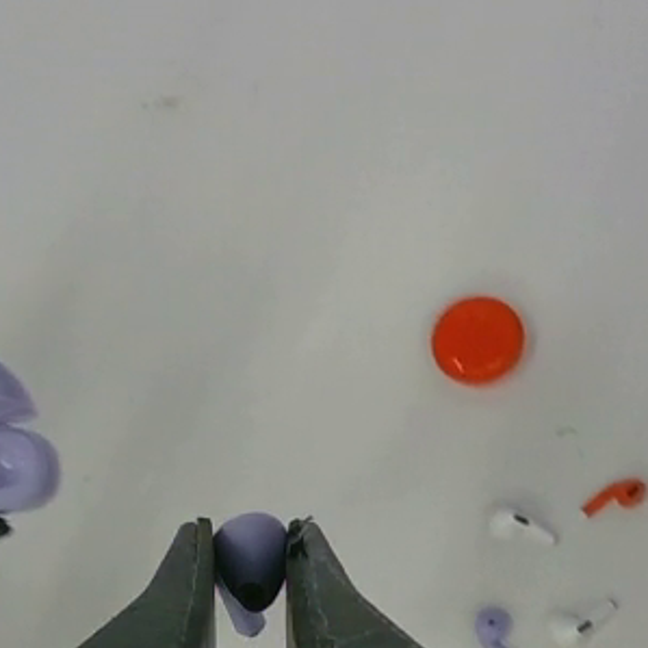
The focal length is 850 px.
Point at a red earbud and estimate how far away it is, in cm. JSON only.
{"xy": [614, 497], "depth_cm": 41.7}
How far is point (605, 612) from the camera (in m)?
0.408
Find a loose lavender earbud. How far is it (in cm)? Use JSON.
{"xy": [499, 638], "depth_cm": 42.0}
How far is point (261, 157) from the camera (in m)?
0.547
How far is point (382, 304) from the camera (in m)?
0.491
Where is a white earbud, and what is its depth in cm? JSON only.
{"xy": [519, 525], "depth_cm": 42.5}
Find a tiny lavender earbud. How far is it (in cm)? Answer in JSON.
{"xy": [250, 562], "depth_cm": 13.7}
